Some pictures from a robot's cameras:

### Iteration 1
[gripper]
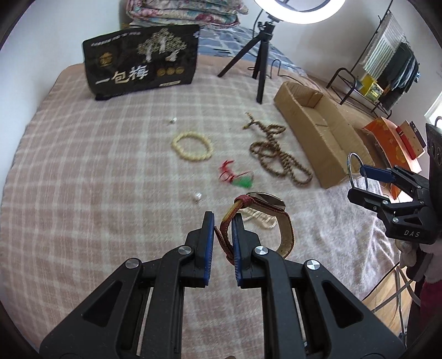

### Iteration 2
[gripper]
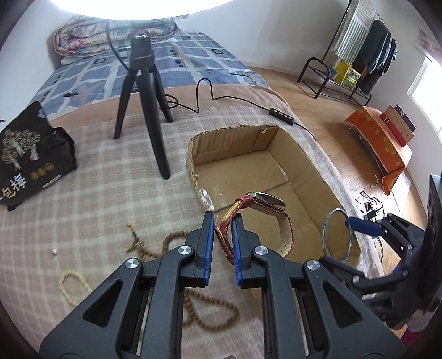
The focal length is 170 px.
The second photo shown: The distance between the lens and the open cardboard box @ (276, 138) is 285 millimeters.
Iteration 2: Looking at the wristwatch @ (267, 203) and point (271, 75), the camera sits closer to the wristwatch @ (267, 203).
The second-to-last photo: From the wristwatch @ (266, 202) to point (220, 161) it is 150 millimeters.
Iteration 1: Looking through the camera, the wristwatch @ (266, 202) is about 118 millimeters away.
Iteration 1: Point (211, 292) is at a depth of 165 millimeters.
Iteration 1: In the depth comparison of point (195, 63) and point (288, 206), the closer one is point (288, 206).
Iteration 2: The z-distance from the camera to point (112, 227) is 186 millimeters.
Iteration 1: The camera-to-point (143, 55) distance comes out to 245 millimeters.
